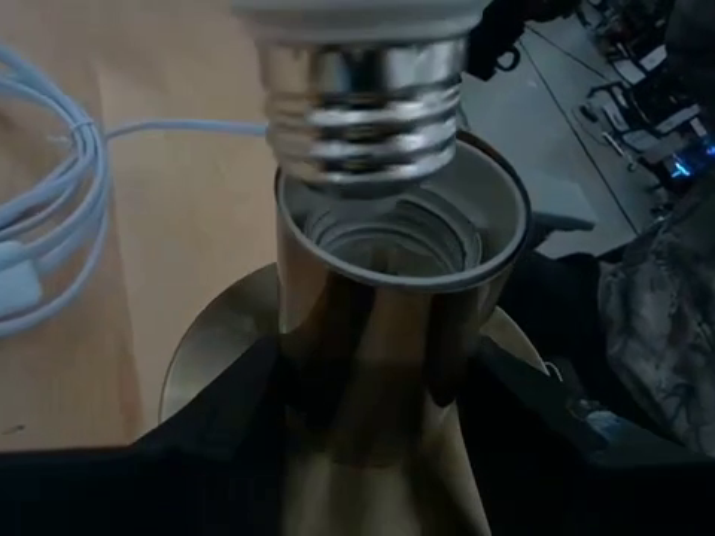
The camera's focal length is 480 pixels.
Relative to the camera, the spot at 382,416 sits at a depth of 8.8 centimetres.
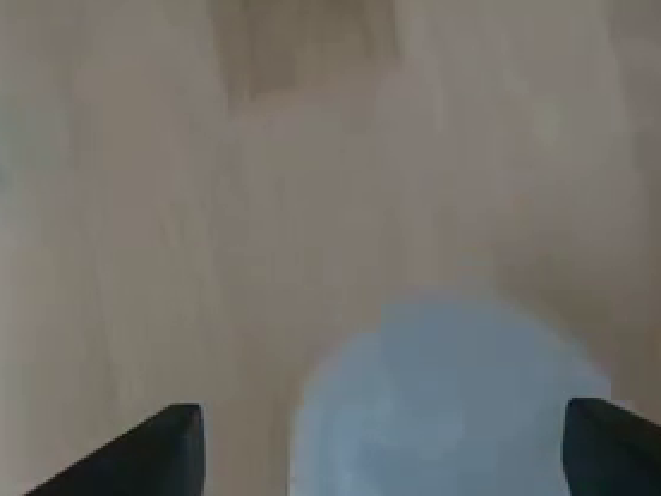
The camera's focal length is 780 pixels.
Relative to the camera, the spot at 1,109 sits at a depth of 20.2 centimetres.
